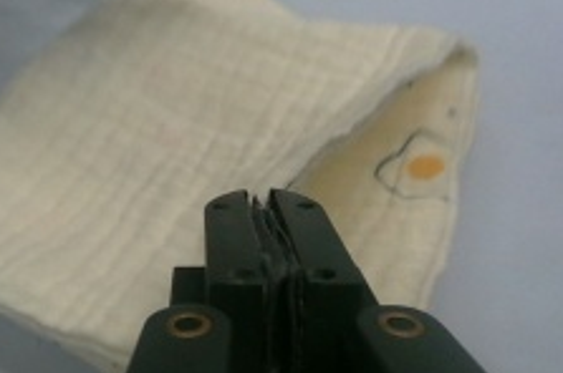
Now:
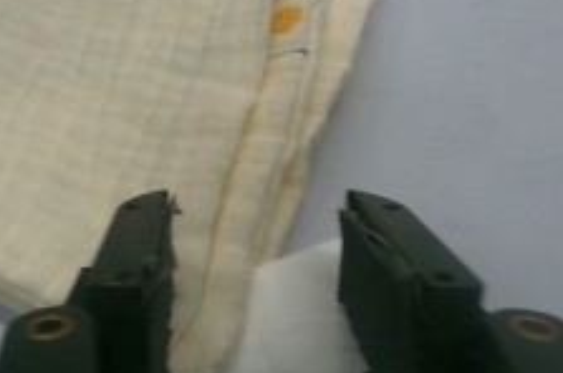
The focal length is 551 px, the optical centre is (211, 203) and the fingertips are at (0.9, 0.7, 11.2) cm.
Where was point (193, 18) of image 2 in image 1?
[317, 132]
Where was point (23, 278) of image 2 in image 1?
[119, 340]
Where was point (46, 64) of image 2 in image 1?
[166, 161]
